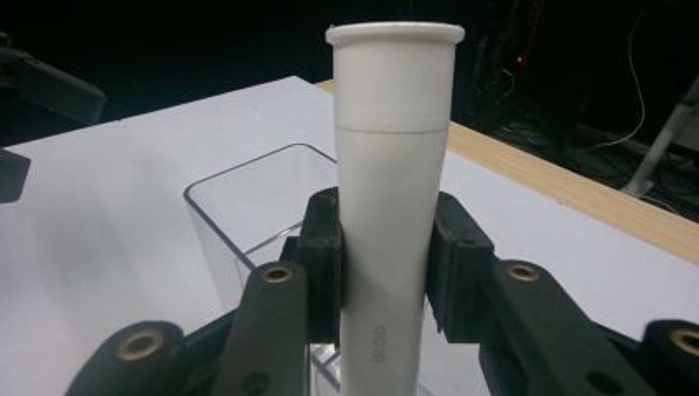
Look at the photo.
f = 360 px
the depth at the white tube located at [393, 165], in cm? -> 7.4
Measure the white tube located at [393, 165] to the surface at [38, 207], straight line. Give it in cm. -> 35.0
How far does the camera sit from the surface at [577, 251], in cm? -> 26.4
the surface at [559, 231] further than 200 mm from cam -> Yes
